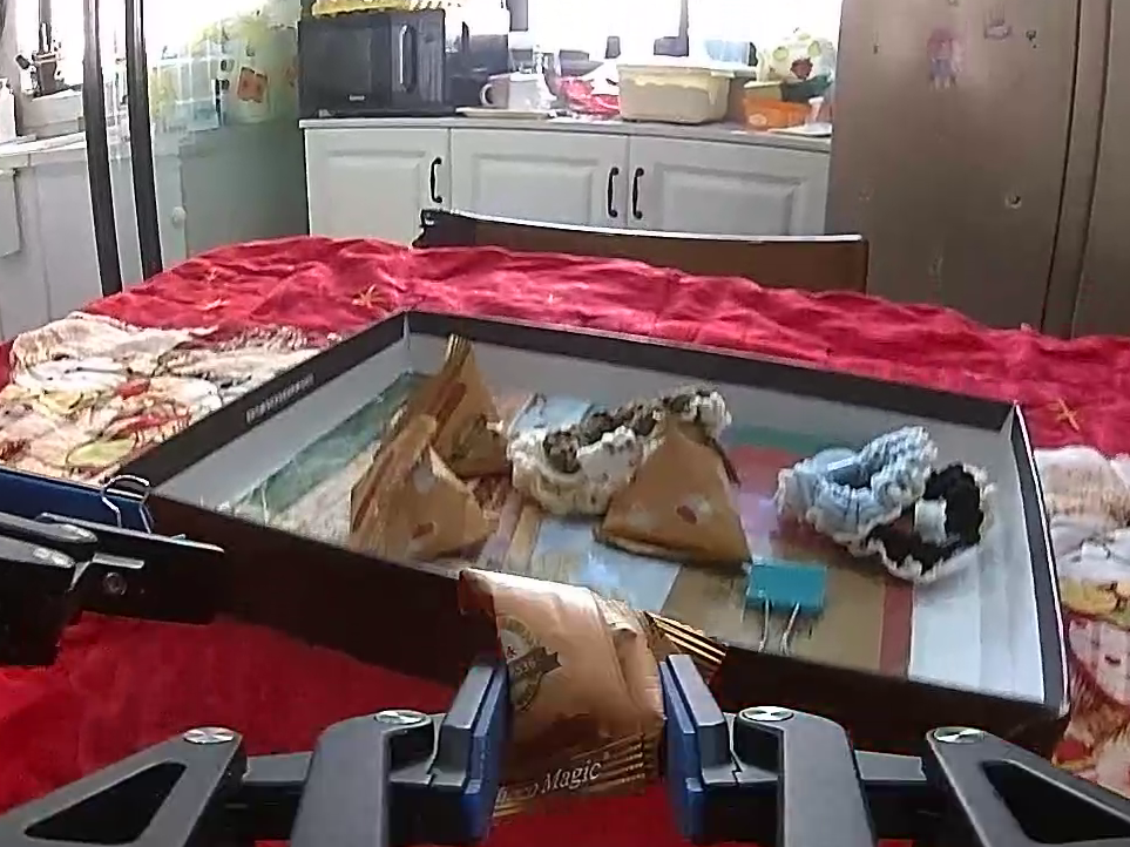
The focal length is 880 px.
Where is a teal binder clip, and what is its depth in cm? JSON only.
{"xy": [785, 593], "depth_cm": 28.3}
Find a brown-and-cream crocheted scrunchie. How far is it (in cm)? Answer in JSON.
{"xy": [609, 444], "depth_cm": 31.1}
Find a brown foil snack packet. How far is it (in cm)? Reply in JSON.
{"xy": [574, 678], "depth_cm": 13.5}
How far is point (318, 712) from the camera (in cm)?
24.4
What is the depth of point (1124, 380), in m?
0.506
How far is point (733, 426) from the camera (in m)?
0.406
